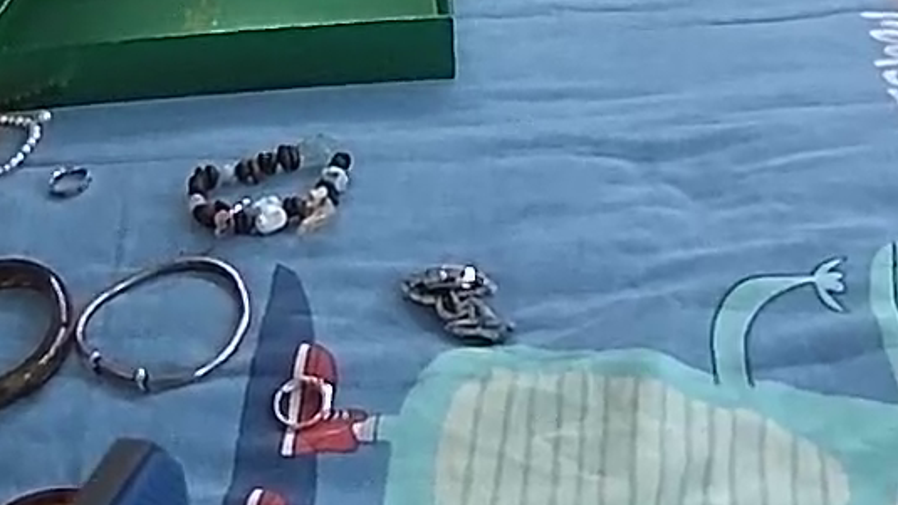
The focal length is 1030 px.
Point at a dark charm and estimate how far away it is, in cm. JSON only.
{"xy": [457, 301], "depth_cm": 37.9}
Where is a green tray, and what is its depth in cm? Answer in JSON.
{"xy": [185, 49], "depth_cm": 49.7}
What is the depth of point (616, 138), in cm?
48.0
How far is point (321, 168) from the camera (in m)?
0.455
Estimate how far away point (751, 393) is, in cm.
34.6
